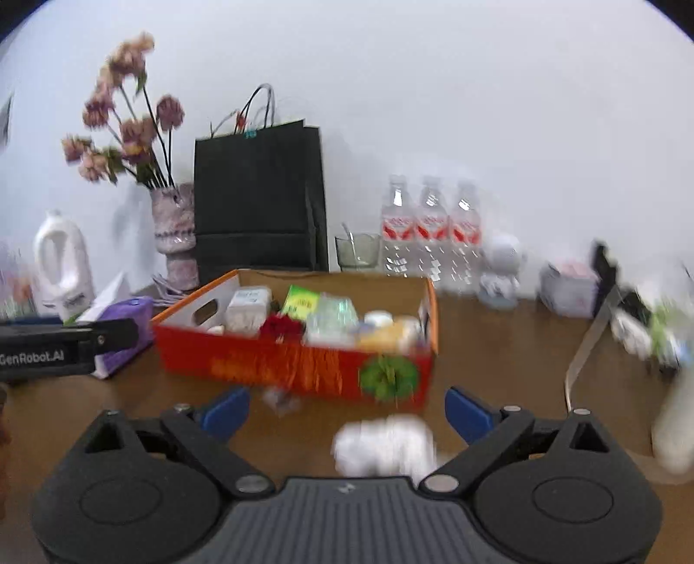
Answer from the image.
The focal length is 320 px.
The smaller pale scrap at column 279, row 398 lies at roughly 32 cm from the camera.
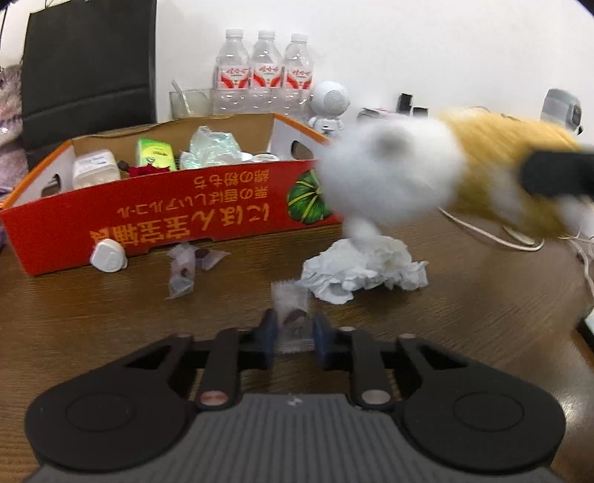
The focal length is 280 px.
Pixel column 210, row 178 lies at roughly 19 cm from the camera.
